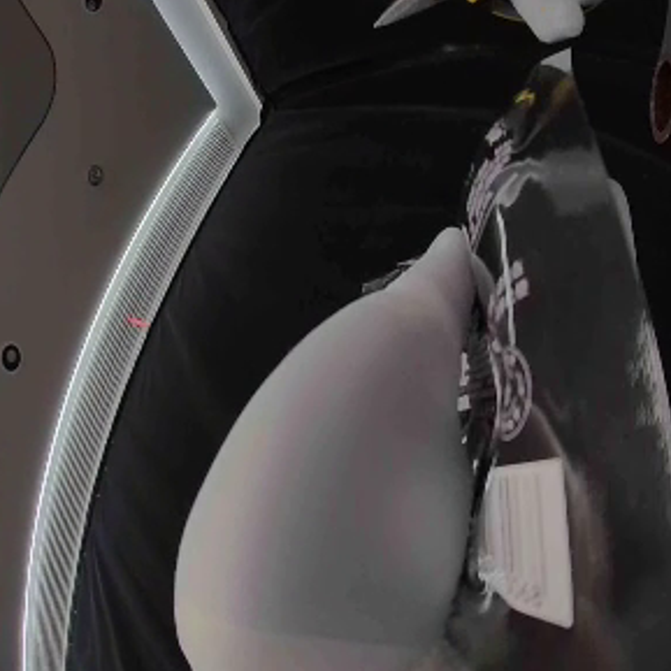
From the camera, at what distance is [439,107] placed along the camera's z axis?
96.2 cm

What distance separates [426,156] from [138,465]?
1.402m

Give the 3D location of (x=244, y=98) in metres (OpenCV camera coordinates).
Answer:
(-0.530, -1.025, 1.545)

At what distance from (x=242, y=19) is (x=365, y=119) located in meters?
0.860

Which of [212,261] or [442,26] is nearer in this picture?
[442,26]

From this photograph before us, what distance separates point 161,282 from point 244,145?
2.428ft

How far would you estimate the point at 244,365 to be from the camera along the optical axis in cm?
104.7

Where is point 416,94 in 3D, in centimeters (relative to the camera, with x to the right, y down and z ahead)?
(28.1, -73.7, 103.8)

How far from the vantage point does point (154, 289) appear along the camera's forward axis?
1424 mm

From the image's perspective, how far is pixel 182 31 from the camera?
1.181m

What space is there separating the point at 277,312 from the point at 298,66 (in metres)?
1.096

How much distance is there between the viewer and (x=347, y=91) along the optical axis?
1.304 meters

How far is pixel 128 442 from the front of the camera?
119.8 centimetres

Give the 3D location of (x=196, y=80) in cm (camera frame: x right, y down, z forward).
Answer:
(-72.8, -99.4, 133.0)

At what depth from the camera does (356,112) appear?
47.98 inches

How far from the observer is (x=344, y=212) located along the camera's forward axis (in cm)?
103.0

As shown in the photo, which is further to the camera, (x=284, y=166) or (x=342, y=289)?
(x=284, y=166)

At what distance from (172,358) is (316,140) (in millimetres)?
960

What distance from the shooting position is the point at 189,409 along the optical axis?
1.113m

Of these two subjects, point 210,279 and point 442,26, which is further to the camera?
point 210,279

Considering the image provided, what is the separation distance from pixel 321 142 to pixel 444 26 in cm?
63.2
